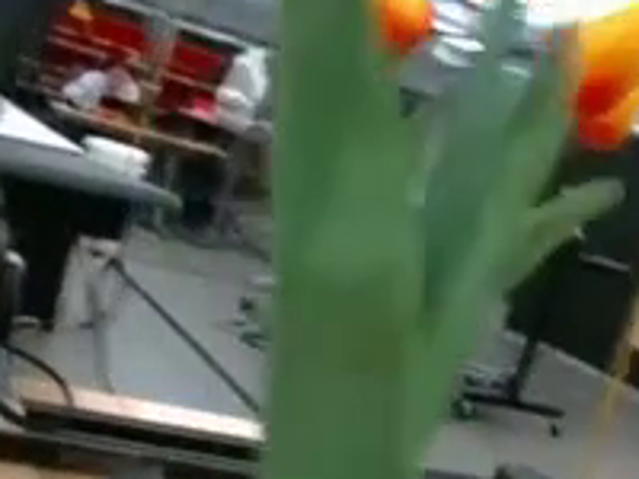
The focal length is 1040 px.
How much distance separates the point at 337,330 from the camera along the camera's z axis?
0.092 metres

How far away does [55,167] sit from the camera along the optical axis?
3.510ft

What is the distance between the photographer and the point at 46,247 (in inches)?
43.19

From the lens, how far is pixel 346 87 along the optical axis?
0.298ft

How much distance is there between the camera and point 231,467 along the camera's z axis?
2.341ft

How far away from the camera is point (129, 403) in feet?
2.574

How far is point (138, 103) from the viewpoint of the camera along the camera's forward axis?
5.431m

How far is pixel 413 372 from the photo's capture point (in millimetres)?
95
